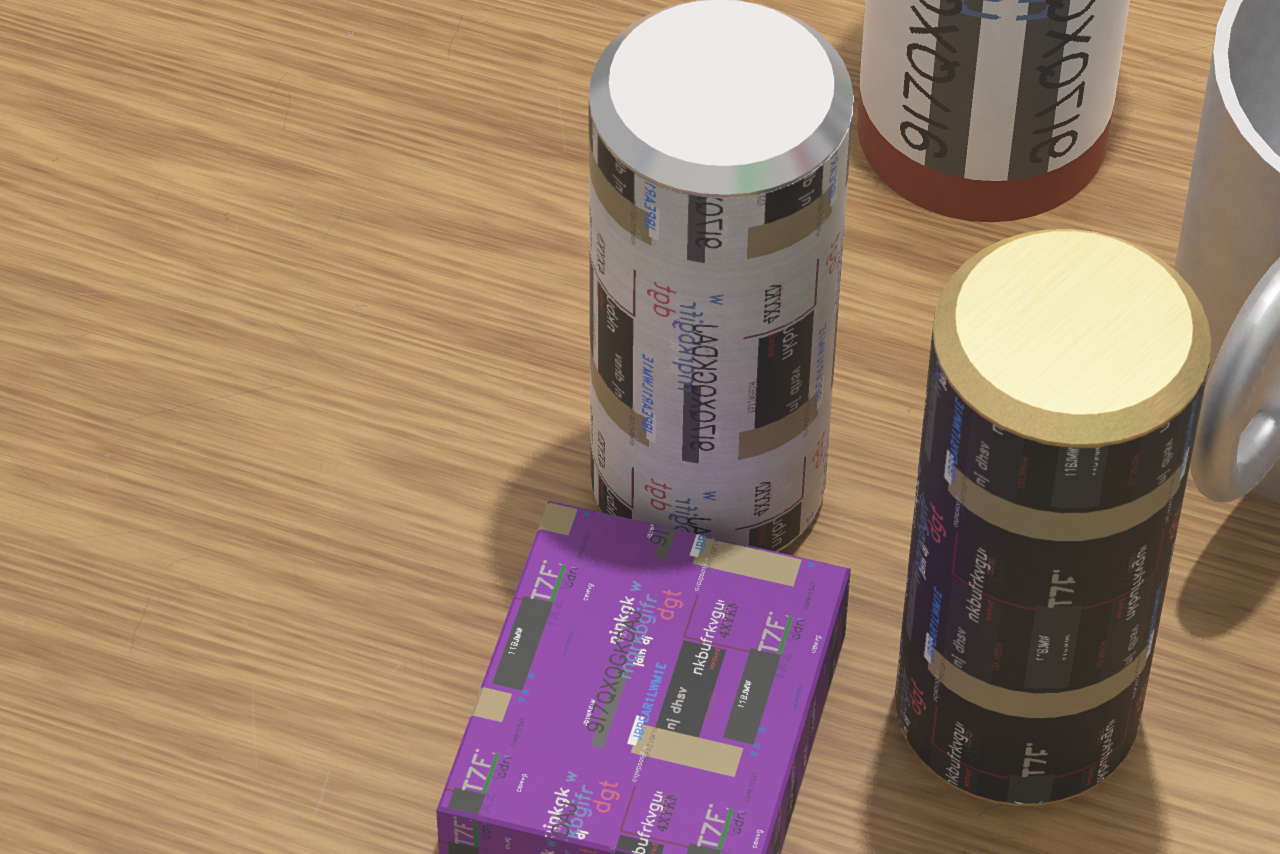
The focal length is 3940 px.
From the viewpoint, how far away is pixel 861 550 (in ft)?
2.894

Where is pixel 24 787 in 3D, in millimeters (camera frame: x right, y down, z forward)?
(-131, 77, 842)

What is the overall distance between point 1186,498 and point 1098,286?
0.148 m

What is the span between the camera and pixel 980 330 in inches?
29.46

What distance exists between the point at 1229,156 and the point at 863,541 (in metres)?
0.122

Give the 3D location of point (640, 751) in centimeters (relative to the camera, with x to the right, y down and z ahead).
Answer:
(0.0, 6.7, 81.7)

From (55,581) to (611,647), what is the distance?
0.131 metres

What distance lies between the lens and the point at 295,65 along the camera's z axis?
0.971 m

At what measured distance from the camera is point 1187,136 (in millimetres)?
959

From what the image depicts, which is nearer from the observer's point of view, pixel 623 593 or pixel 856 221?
pixel 623 593

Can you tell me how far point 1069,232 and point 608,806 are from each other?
153 millimetres

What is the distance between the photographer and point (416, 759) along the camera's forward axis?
84.7cm

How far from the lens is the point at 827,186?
0.788 m

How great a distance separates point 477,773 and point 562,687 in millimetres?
28

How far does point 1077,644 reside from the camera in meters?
0.790

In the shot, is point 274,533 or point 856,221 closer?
point 274,533

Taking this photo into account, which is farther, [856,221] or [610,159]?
[856,221]

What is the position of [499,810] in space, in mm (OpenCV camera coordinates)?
(-29, 79, 808)

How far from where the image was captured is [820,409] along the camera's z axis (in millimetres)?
850

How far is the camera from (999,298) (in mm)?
753

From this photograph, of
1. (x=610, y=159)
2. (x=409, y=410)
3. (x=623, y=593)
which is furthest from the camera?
(x=409, y=410)

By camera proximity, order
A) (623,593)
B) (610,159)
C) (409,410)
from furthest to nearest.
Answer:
(409,410) > (623,593) > (610,159)

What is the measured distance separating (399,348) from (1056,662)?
0.648 feet
